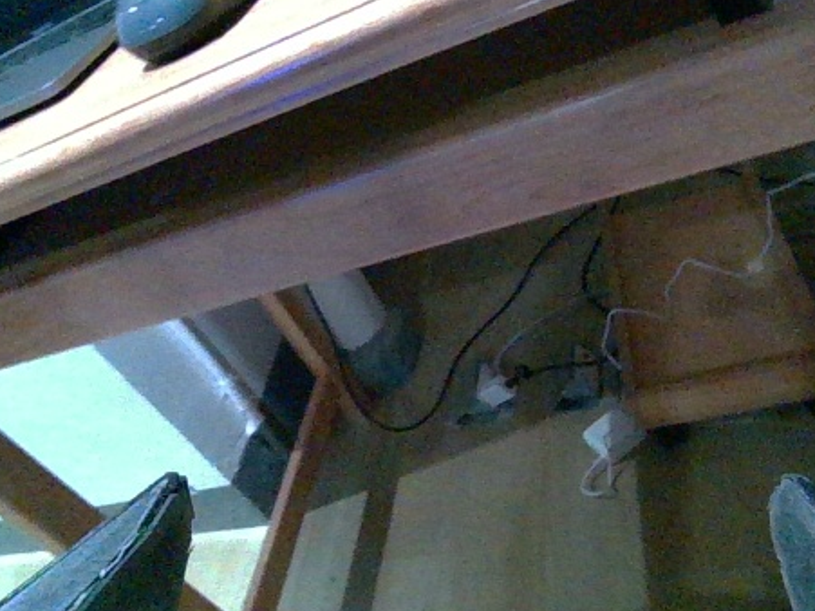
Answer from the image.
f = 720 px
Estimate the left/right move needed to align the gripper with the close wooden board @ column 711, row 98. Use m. Should be 0.093 m to the right.
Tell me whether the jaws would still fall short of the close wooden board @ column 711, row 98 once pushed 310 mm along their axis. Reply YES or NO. NO
